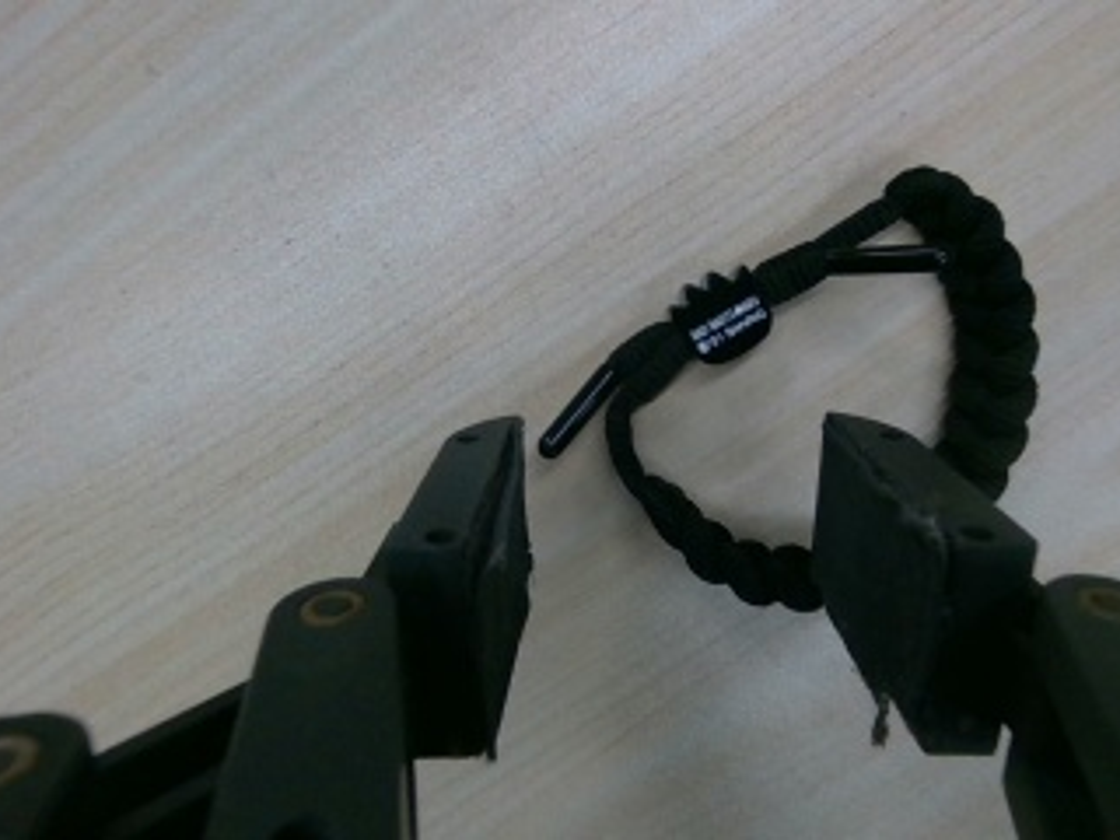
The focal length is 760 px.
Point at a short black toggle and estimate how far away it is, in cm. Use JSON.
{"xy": [722, 316], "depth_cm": 12.5}
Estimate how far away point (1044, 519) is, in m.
0.14
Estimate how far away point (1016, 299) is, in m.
0.13
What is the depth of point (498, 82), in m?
0.12
